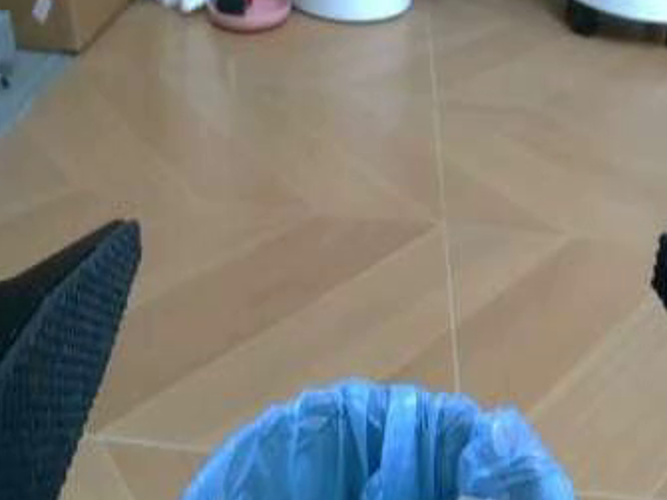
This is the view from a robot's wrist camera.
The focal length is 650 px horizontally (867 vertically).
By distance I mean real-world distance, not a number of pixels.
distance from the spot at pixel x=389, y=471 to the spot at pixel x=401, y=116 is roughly 90.5 cm
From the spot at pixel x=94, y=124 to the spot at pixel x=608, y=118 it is 99.6 cm.
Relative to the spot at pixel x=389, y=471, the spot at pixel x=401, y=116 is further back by 84.9 cm.
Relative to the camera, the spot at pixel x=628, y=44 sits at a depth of 155.1 cm.
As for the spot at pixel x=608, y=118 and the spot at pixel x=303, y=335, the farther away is the spot at pixel x=608, y=118.
